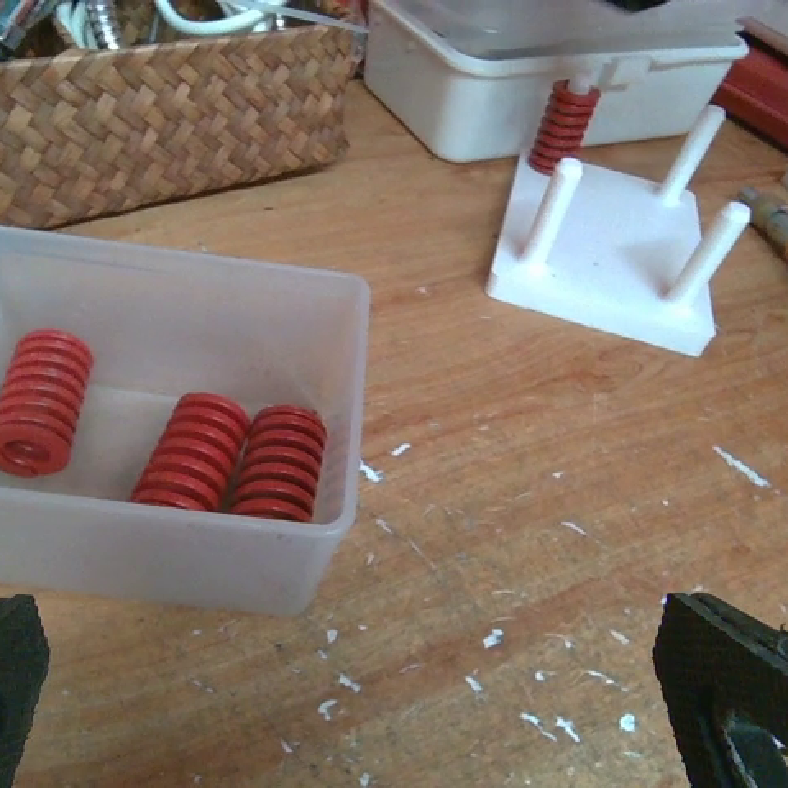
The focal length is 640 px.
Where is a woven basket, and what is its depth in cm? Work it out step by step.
Pixel: (102, 115)
Opposite edges: (79, 53), (96, 217)
Size in pixels = √((96 − 79)² + (217 − 53)²) = 165 px
Actual size ≈ 8.0 cm
Depth = focal length × actual size ÷ size in pixels = 640 × 8.0 ÷ 165 = 31.0 cm
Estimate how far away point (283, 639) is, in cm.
21.4
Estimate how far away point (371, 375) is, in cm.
30.0
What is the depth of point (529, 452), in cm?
28.1
